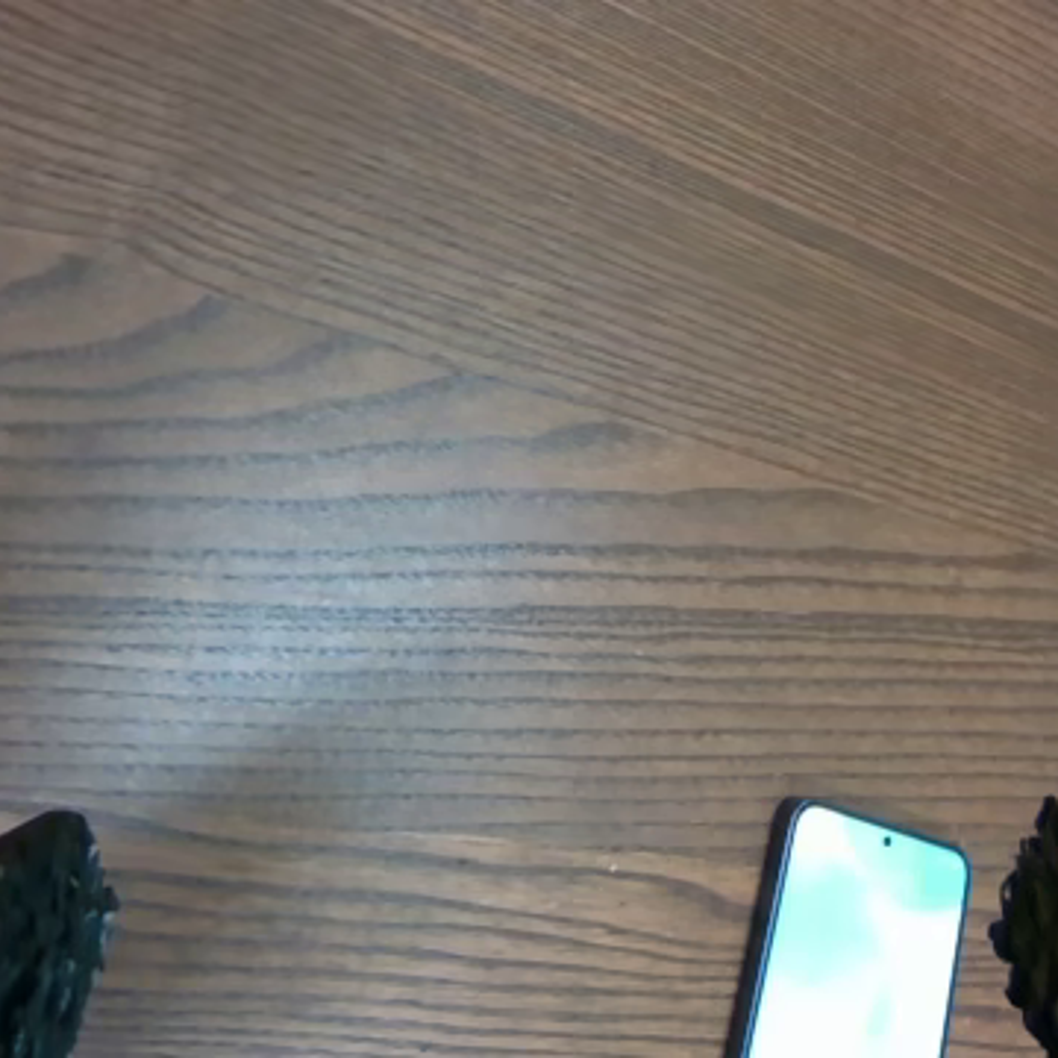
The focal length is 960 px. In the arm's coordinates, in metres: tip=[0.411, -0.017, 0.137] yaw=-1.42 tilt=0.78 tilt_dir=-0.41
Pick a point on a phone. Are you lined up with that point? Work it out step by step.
Phone: at (850, 965)
Where the gripper would land, going straight down: (279, 774)
Error right in the picture ~ 0.166 m
Error up in the picture ~ -0.059 m
Picture right, in the arm's axes = (cos(yaw), sin(yaw)) = (cos(-1.42), sin(-1.42)) = (0.150, -0.989)
Picture up, in the arm's axes = (-sin(yaw), cos(yaw)) = (0.989, 0.150)
Move = error right * picture right + error up * picture up = 0.166 * (0.150, -0.989) + (-0.059) * (0.989, 0.150) = (-0.033, -0.173) m
Goal = tip + move = (0.411, -0.017) + (-0.033, -0.173) = (0.378, -0.190) m
Distance to move = sqrt((-0.033)**2 + (-0.173)**2) = 0.176 m
Lined up (within 0.02 m)? 0.176 >= 0.02, so no
